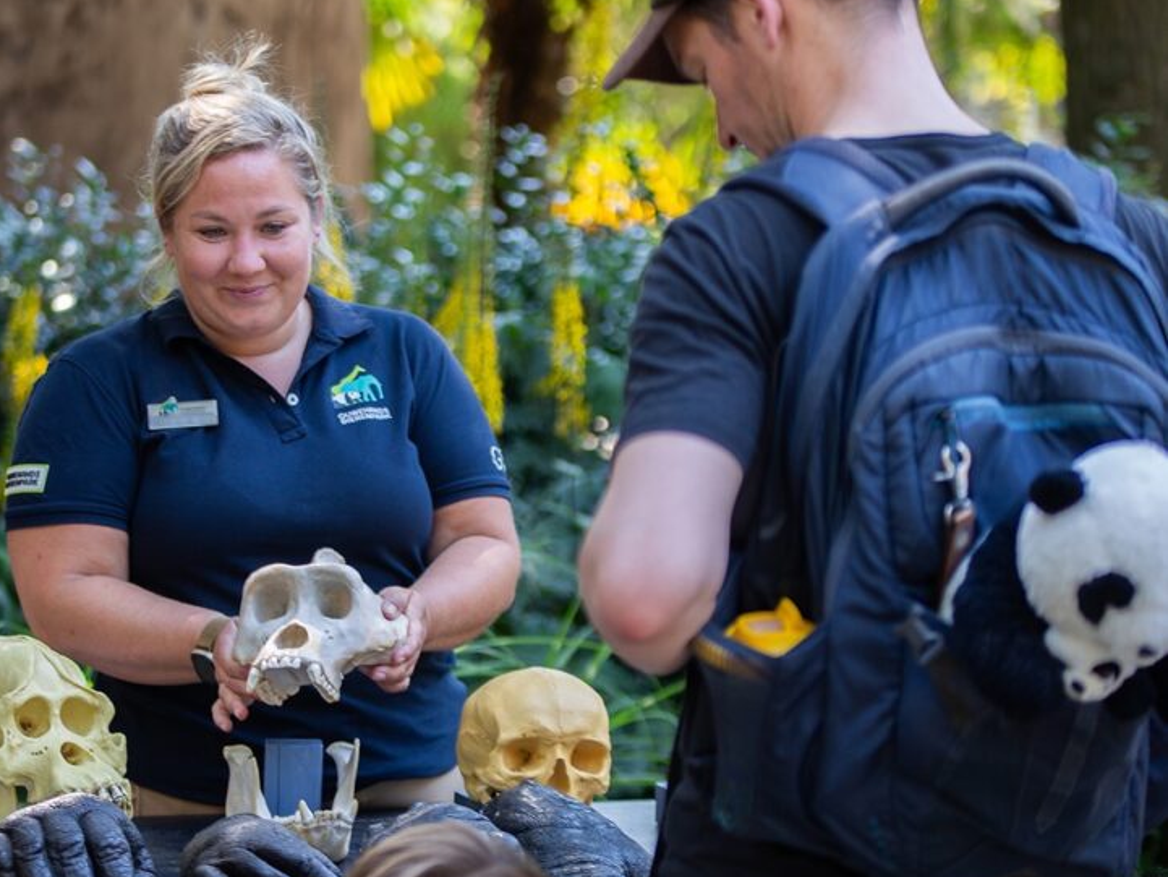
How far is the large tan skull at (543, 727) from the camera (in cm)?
397.1
